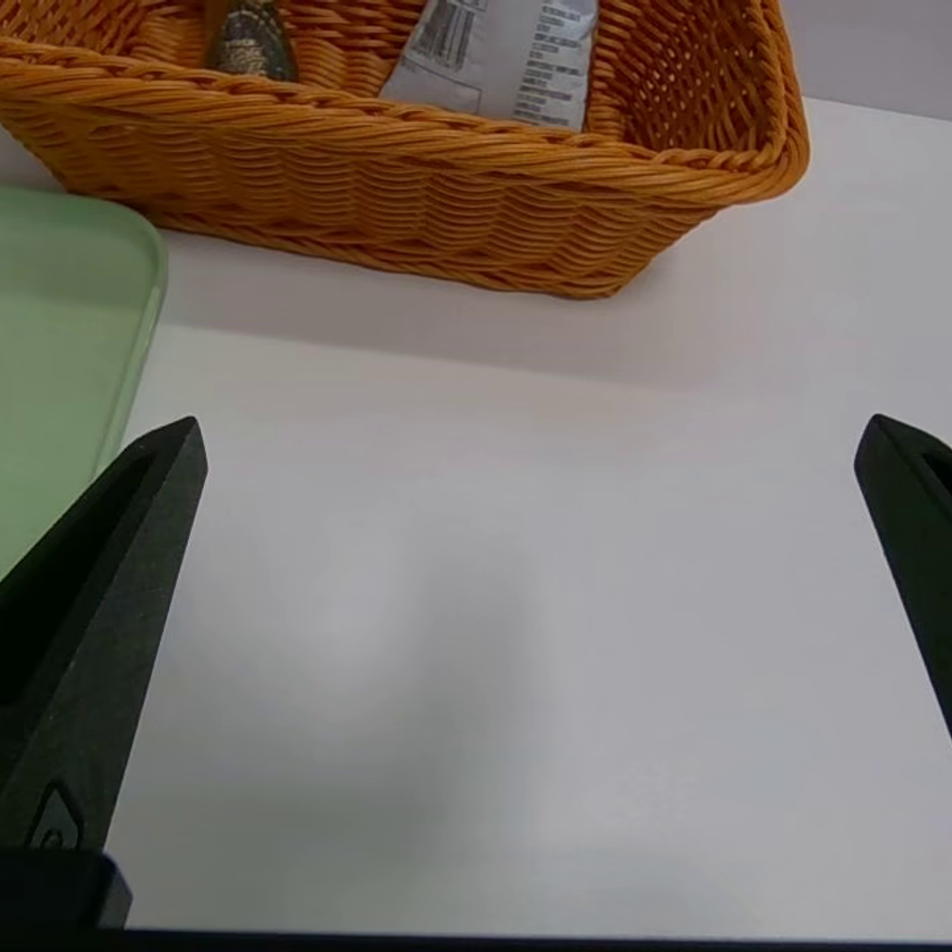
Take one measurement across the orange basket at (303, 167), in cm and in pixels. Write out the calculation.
Real size ≈ 26.2 cm
Opposite edges: (28, 148), (808, 148)
Size in the image = 808 − 28 = 780 px
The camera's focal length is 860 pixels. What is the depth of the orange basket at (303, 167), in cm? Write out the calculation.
Distance = focal length × real size ÷ size in the image = 860 × 26.2 ÷ 780 = 28.9 cm
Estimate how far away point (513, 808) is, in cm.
23.3
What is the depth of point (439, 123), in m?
0.256
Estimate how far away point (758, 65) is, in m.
0.303
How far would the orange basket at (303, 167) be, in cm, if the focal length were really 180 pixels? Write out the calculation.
Distance = focal length × real size ÷ size in the image = 180 × 26.2 ÷ 780 = 6.0 cm
